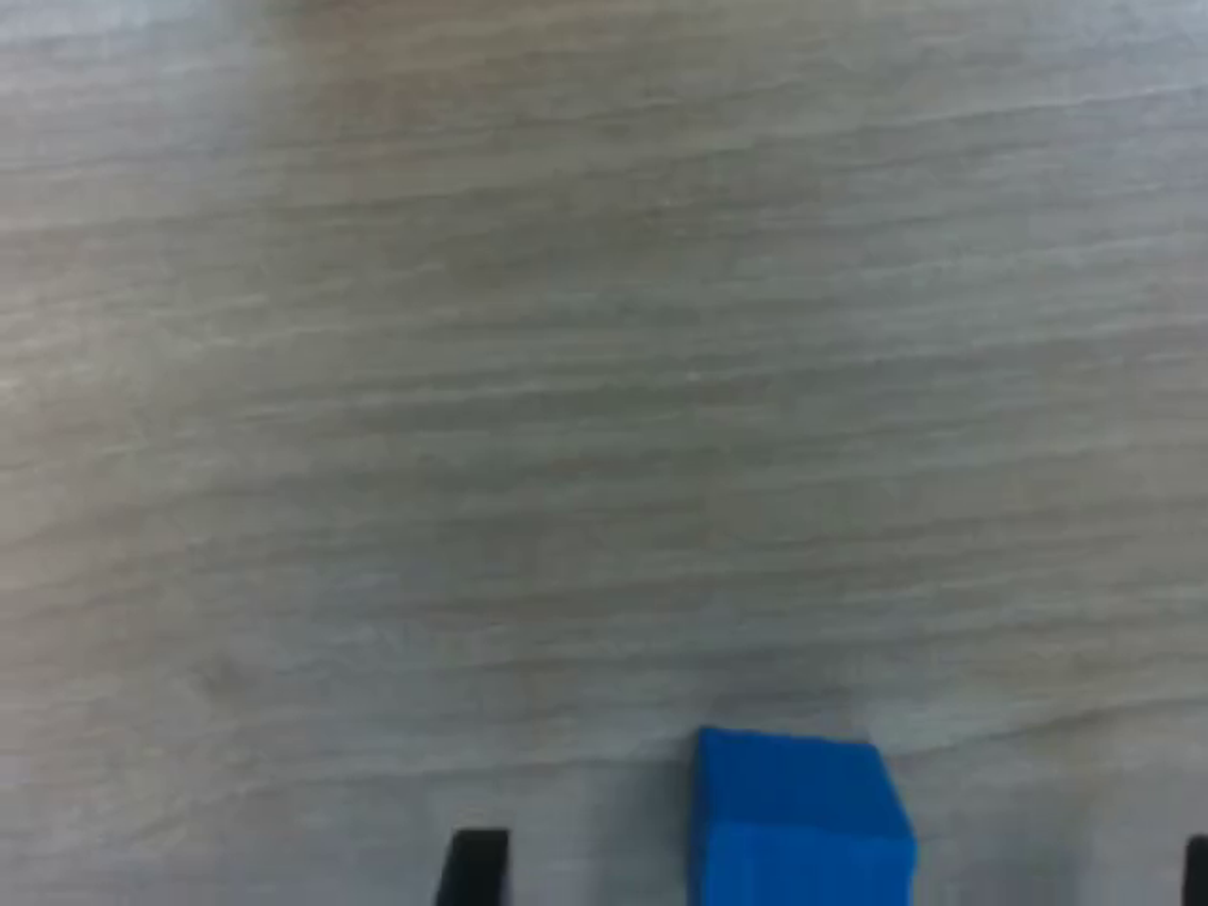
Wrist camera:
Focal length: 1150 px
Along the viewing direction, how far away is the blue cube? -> 14.2 cm, roughly.
